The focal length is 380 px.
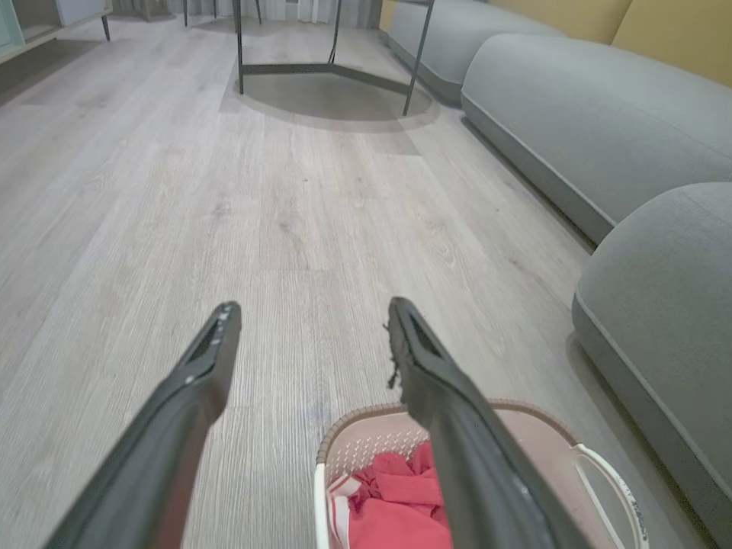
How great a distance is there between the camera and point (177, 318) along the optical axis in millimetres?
643

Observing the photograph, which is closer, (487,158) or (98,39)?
(487,158)

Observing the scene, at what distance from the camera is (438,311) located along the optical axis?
0.770 m

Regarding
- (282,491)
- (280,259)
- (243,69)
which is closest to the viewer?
(282,491)

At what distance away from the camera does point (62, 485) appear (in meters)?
0.428

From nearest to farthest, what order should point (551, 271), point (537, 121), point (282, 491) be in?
point (282, 491) < point (551, 271) < point (537, 121)

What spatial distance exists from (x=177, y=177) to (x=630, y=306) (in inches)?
41.58

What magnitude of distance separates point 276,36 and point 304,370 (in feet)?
9.130

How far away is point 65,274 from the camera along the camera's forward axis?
671 millimetres

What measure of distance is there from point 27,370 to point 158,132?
0.936m

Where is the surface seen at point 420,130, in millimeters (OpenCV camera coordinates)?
(219, -595, 1531)

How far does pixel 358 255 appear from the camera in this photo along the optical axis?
0.859 metres

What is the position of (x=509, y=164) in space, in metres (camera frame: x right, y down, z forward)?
(0.509, -0.397, 1.373)

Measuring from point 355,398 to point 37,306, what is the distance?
1.959ft

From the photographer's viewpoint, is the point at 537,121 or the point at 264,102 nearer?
the point at 537,121

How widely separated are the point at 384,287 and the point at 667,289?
0.450 meters

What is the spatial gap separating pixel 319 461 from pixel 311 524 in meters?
0.140

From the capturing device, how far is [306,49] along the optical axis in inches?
92.71

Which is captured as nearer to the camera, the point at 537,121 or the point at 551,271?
the point at 551,271

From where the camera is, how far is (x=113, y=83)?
1.466m

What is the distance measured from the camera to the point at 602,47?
1.312 metres

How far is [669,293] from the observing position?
530 millimetres

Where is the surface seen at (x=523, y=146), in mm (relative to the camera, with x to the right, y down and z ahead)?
(502, -416, 1234)
